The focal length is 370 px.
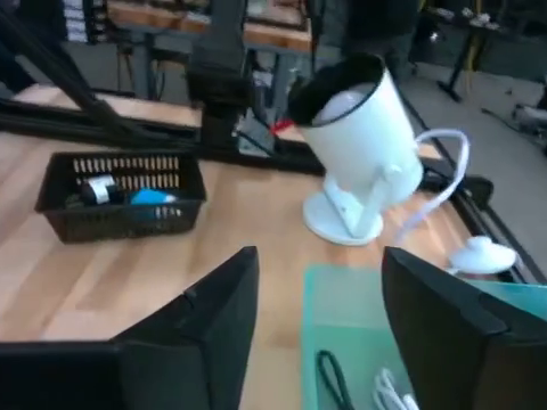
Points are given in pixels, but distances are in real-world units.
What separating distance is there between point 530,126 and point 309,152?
3802mm

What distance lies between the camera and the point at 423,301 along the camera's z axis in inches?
3.08

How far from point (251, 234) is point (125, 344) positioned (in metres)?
0.403

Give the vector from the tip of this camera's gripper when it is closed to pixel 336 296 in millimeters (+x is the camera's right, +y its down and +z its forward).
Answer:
(40, 63, 218)

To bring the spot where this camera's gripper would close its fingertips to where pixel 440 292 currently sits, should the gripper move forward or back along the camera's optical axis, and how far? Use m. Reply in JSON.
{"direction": "back", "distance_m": 0.035}

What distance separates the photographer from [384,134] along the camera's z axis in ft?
1.218

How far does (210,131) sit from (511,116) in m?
4.243

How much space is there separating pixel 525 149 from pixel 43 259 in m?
3.813

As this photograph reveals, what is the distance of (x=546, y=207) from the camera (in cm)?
238.9

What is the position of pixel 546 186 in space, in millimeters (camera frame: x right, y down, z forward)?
(2048, -141, 2671)

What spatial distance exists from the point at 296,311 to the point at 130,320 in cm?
14.8

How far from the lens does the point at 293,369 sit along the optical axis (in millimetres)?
306

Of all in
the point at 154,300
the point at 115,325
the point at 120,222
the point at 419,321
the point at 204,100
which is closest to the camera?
the point at 419,321

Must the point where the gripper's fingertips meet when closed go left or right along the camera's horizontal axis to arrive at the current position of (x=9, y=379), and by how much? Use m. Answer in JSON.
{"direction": "left", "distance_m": 0.041}

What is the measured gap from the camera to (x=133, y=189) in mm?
455

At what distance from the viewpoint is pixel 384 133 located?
1.216ft

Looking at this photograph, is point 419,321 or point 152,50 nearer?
point 419,321

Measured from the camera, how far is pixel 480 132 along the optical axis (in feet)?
11.167

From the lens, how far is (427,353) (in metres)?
0.077

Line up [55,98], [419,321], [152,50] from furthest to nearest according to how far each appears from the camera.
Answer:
[152,50], [55,98], [419,321]

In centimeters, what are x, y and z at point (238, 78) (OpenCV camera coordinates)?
(-4.5, -16.5, 48.7)

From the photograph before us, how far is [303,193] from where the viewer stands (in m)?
0.531

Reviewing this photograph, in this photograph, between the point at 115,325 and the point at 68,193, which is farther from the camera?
the point at 68,193

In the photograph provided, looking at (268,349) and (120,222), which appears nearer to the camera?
(268,349)

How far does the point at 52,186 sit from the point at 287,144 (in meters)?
0.342

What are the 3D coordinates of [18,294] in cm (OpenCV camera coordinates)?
(-22.0, 7.7, 33.0)

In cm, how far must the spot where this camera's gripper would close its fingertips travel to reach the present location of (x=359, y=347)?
25.4
